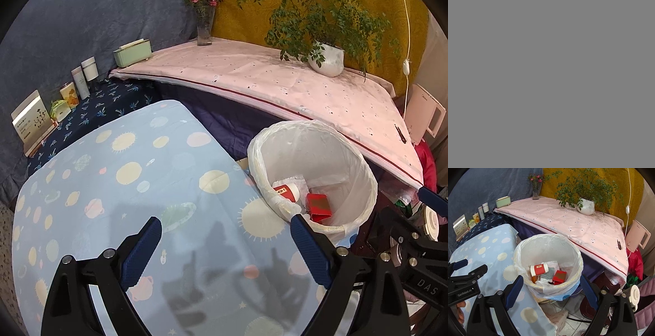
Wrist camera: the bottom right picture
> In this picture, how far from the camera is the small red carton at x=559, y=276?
Roughly 387 millimeters
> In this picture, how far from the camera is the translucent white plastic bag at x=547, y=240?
Roughly 375 millimeters
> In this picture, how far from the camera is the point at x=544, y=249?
Roughly 411 millimeters
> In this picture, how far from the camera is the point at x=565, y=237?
Roughly 343 millimeters
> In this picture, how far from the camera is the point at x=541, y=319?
Roughly 164 millimeters
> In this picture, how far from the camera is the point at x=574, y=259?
Roughly 329 millimeters
